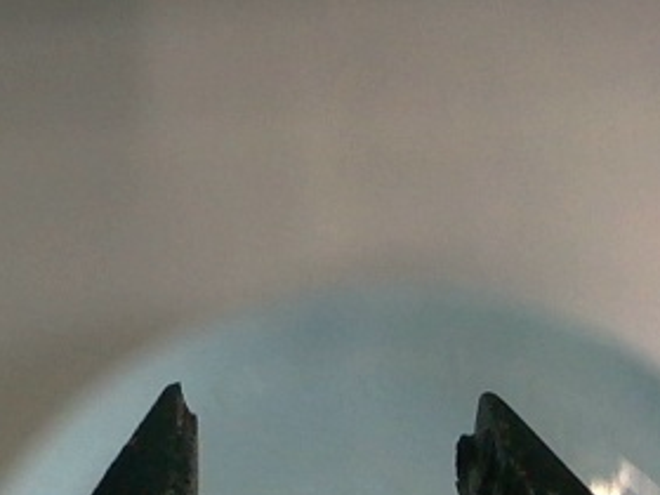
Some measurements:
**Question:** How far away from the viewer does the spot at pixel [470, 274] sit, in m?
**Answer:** 0.223

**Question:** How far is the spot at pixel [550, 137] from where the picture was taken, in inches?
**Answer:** 9.5

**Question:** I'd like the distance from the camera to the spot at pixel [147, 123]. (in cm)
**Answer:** 24.6

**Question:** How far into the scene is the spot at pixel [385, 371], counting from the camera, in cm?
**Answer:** 20.9

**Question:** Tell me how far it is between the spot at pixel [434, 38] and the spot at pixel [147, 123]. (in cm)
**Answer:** 8.1

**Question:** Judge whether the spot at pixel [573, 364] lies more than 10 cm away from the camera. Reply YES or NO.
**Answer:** YES.

